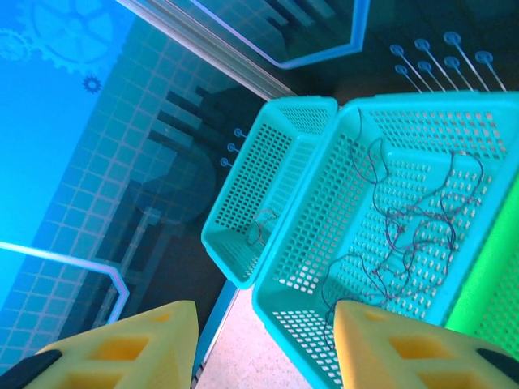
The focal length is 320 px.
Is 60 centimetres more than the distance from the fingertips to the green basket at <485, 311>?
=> Yep.
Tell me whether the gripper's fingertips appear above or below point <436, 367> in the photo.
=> Above.
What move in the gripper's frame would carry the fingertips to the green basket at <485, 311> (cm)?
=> 18.9 centimetres right, 13.3 centimetres down, 12.9 centimetres forward.
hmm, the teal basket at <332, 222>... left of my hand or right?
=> Right.
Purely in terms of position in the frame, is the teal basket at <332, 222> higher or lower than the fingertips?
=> Higher.
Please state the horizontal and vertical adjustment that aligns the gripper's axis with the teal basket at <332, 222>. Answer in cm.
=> 11.2 centimetres right, 18.8 centimetres down.
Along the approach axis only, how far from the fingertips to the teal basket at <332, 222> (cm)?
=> 37.0 centimetres.
